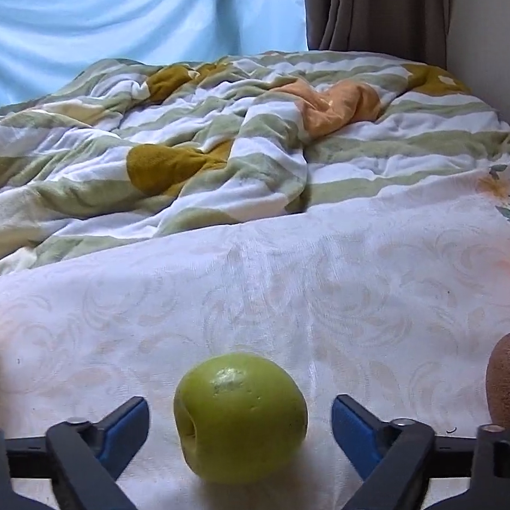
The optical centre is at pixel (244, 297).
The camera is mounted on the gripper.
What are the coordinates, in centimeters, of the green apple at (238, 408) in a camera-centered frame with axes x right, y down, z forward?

(-0.1, 3.3, 13.7)

